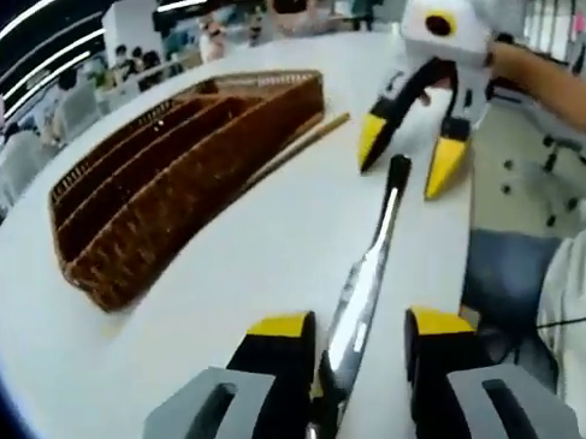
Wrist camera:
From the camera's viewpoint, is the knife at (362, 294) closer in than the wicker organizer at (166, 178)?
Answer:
Yes.
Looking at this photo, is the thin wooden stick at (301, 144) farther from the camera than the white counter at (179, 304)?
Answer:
Yes.
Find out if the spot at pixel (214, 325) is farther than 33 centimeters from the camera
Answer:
No.
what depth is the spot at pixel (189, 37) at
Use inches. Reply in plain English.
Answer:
The spot at pixel (189, 37) appears at a camera distance of 117.0 inches.
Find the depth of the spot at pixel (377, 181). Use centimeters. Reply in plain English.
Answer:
The range from the camera to the spot at pixel (377, 181) is 19.6 centimeters.
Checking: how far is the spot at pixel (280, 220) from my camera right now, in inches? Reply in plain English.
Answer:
Relative to the camera, the spot at pixel (280, 220) sits at a depth of 7.3 inches.
